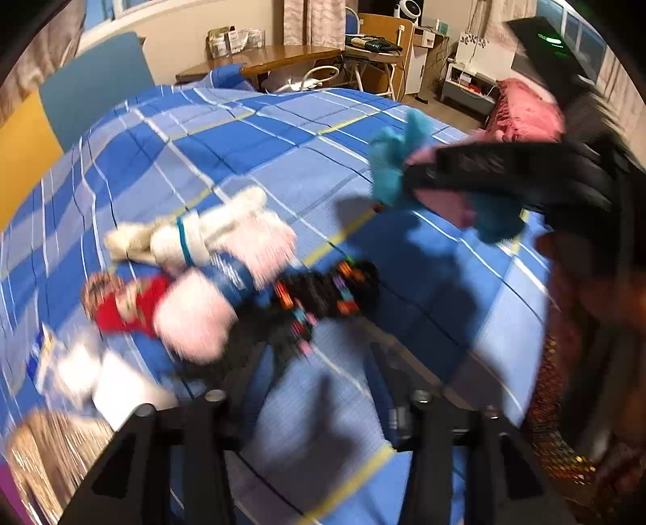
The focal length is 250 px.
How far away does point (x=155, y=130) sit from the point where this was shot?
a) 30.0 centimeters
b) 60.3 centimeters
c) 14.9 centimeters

a) 30.0 centimeters

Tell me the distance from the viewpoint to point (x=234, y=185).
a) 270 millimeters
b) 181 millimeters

a) 270 millimeters

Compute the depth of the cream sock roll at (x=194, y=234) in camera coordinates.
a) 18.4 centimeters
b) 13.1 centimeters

a) 18.4 centimeters

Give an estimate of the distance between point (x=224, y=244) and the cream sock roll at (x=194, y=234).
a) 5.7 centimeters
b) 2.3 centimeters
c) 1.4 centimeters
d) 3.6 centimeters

d) 3.6 centimeters

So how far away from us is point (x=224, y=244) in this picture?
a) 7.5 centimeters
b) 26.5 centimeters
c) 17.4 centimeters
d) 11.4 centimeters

c) 17.4 centimeters

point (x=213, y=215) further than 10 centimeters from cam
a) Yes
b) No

a) Yes

